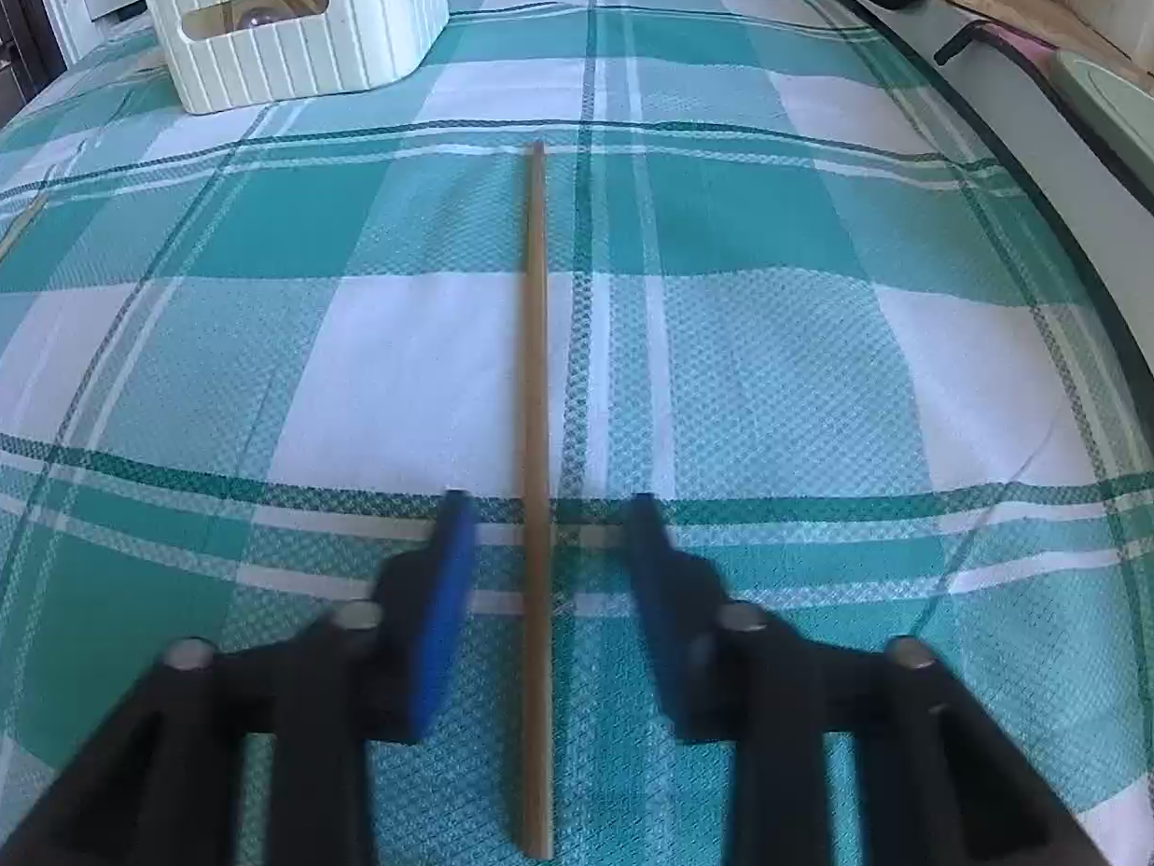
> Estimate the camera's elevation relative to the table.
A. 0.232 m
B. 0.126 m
B
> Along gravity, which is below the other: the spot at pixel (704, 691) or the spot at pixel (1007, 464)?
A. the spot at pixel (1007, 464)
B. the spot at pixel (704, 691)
A
